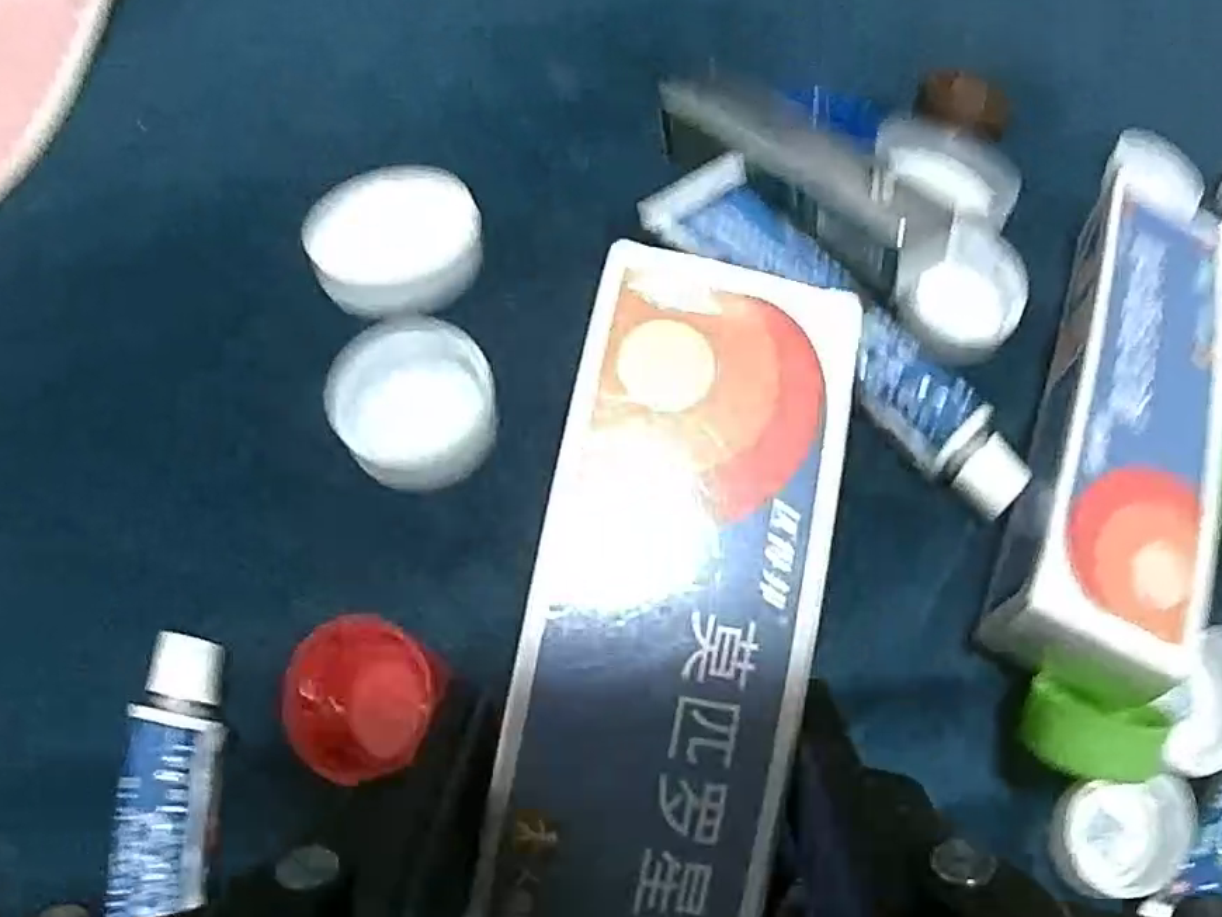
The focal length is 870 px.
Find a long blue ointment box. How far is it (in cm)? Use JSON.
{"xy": [673, 662], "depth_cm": 11.0}
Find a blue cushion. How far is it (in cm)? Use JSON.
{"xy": [371, 16], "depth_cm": 22.2}
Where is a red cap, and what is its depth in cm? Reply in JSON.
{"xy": [364, 697], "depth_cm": 13.4}
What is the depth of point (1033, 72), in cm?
23.0
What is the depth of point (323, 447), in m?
0.16
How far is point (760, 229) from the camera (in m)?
0.18
